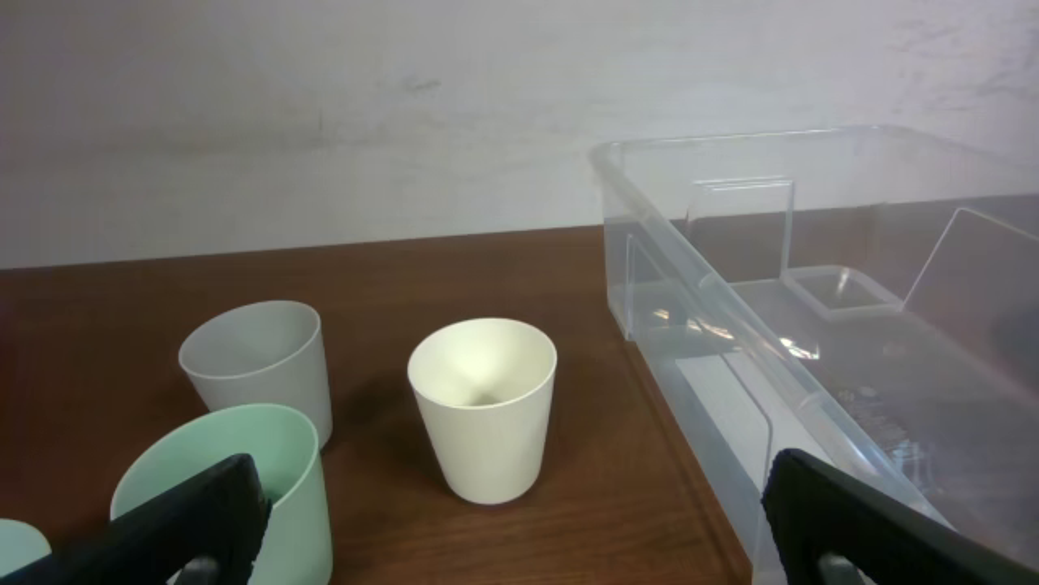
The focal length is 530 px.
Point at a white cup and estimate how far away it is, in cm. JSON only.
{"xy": [481, 364], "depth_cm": 31.4}
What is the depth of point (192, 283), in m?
0.55
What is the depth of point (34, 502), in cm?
30.9
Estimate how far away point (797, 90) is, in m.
0.58
